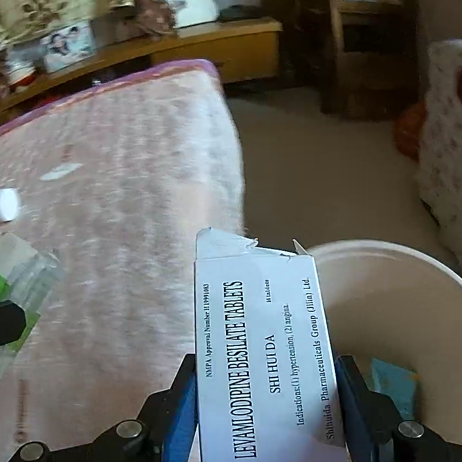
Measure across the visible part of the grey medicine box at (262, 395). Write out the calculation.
Real size ≈ 4.3 cm
Opposite edges: (197, 402), (337, 389)
Size in pixels = √((337 − 197)² + (402 − 389)²) = 141 px
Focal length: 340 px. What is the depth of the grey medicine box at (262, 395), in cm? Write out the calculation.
Depth = focal length × real size / size in pixels = 340 × 4.3 / 141 = 10.4 cm
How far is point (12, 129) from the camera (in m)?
0.570
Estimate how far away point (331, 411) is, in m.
0.097
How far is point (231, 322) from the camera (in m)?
0.110
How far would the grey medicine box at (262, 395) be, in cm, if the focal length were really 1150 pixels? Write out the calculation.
Depth = focal length × real size / size in pixels = 1150 × 4.3 / 141 = 35.1 cm
